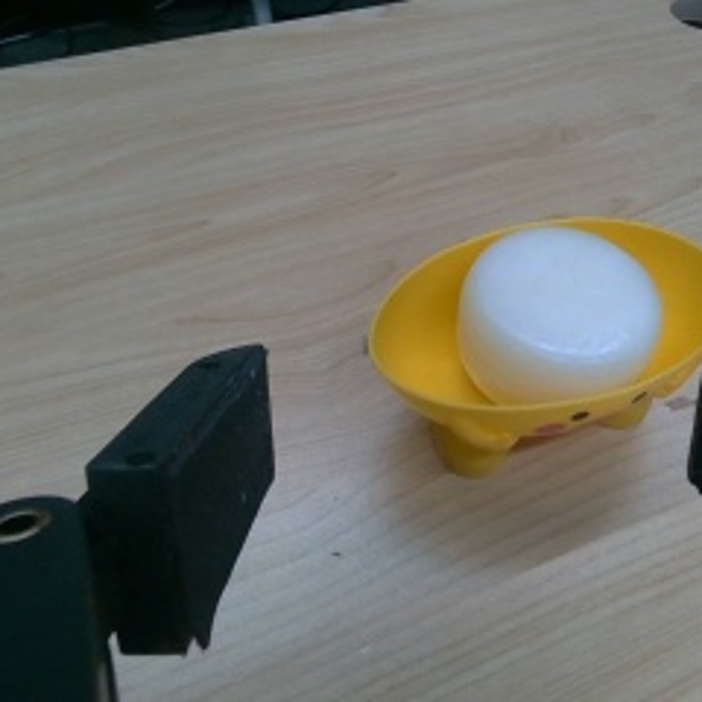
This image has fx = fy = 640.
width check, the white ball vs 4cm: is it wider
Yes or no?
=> Yes
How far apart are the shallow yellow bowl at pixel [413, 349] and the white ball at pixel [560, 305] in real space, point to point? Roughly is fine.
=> 5cm
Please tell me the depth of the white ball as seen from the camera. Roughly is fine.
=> 20cm
